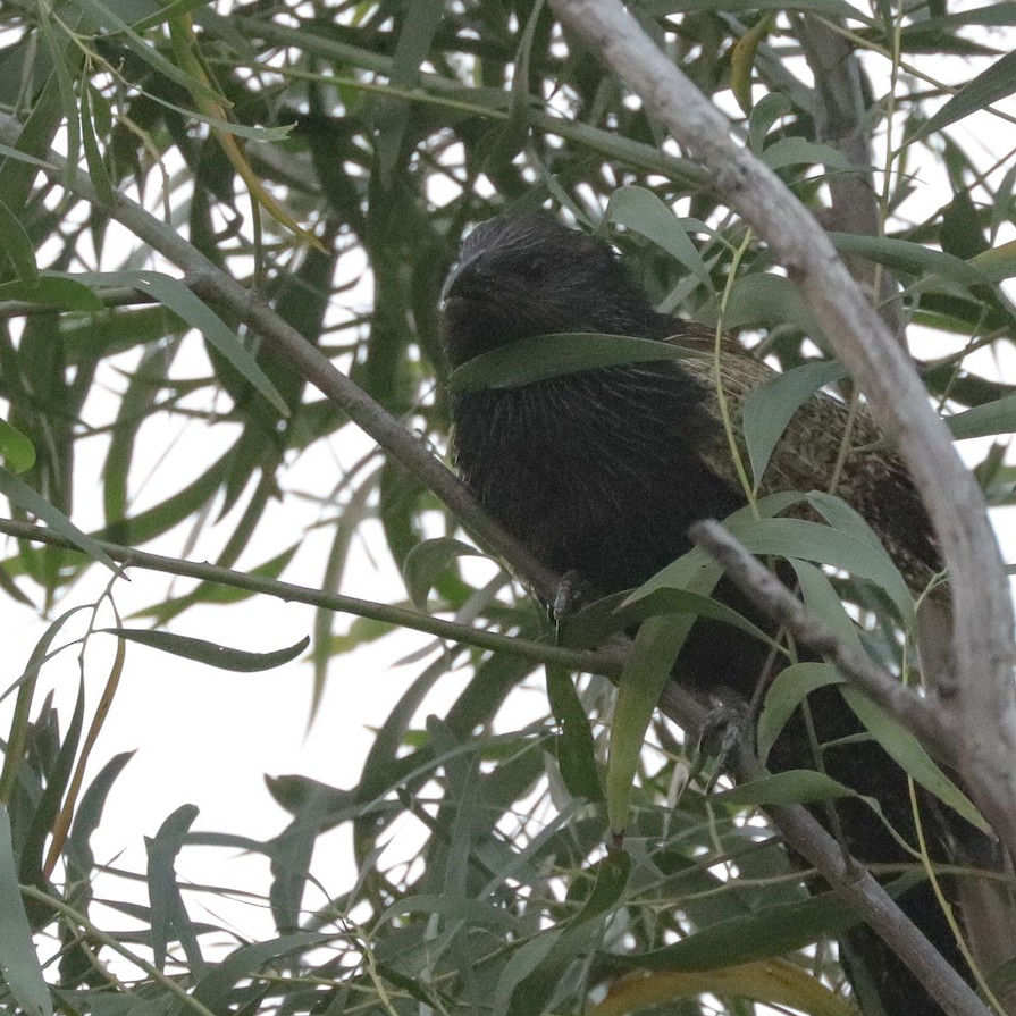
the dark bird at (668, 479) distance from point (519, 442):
6.7cm.
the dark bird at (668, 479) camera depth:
118.0cm.
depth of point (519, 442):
119.5cm.
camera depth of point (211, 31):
106.5cm.
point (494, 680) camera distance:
115.5cm.
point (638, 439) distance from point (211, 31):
24.6cm.
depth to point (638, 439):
118.4cm.
